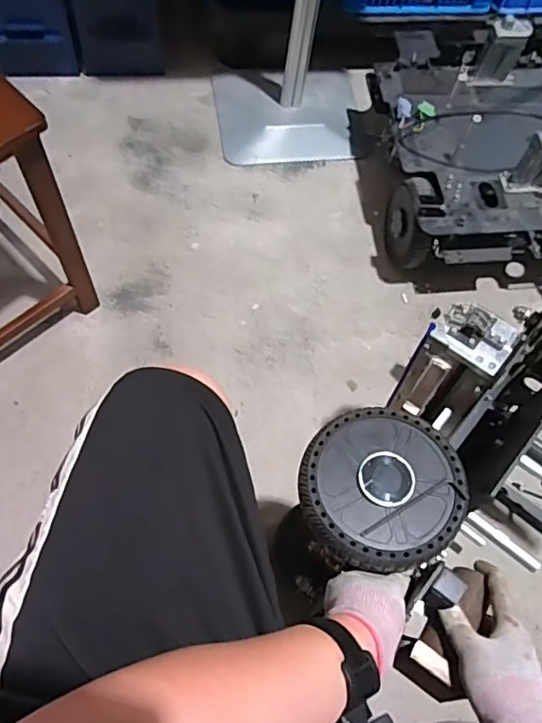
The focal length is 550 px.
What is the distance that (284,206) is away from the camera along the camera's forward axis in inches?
48.38

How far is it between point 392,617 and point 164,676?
23.2cm

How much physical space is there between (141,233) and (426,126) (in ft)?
1.94

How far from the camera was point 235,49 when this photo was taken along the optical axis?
1.35 metres

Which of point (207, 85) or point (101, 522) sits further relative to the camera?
point (207, 85)

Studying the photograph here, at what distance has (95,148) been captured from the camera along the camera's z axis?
1246mm

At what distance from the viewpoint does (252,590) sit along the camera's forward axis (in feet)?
1.40

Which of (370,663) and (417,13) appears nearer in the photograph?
(370,663)

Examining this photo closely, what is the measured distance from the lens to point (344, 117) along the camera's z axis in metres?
1.34

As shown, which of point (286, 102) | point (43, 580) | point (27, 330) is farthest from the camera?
point (286, 102)

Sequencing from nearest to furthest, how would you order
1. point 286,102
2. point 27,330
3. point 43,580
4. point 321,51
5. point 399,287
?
point 43,580, point 27,330, point 399,287, point 286,102, point 321,51

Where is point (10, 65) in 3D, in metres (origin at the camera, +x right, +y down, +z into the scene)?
(-0.602, -0.676, 1.297)

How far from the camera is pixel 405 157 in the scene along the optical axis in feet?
3.55

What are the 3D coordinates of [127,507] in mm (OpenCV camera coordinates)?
(-115, 117, 423)

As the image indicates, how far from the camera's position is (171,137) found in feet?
4.21

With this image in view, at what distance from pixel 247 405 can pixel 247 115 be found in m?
0.72

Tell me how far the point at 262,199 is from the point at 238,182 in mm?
68

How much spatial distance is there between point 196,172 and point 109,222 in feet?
0.76

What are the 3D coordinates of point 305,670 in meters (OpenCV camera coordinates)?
(0.024, 0.219, 0.371)

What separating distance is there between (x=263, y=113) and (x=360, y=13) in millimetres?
303

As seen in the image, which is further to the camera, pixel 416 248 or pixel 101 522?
pixel 416 248

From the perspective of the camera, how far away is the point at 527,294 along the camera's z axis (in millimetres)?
1169

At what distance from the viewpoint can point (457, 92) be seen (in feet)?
3.60
